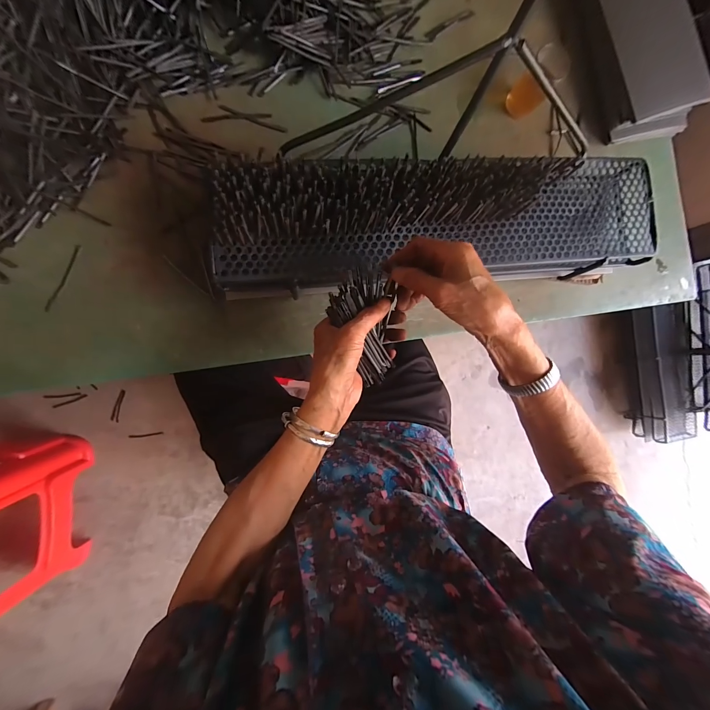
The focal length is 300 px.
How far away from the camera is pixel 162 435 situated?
97.4cm

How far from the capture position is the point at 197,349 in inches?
16.88

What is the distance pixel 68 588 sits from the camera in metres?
0.937

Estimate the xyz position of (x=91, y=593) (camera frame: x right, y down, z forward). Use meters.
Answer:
(-0.835, 0.757, 0.963)

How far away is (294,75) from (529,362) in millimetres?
526

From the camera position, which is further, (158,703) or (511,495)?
(511,495)

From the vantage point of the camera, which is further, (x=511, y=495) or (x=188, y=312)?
(x=511, y=495)

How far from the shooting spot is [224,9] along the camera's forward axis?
431 mm

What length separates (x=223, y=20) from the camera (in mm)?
442

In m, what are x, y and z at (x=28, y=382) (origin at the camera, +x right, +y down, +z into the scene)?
(-0.430, 0.036, 0.400)

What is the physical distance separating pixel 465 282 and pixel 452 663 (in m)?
0.272

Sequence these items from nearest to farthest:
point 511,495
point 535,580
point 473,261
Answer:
point 535,580
point 473,261
point 511,495

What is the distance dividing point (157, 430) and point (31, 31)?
91.0cm

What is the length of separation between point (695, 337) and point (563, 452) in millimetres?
1445

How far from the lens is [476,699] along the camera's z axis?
0.150 meters

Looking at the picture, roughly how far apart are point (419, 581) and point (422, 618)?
32 millimetres

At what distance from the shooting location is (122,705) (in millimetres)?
201

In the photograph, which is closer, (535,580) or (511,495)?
(535,580)

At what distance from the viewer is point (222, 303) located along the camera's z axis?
0.432 meters

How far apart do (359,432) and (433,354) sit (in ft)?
2.413

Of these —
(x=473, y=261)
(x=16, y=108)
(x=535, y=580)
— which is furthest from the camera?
(x=16, y=108)

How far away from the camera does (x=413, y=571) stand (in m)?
0.245

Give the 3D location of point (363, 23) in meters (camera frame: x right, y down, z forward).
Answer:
(0.013, -0.509, 0.466)
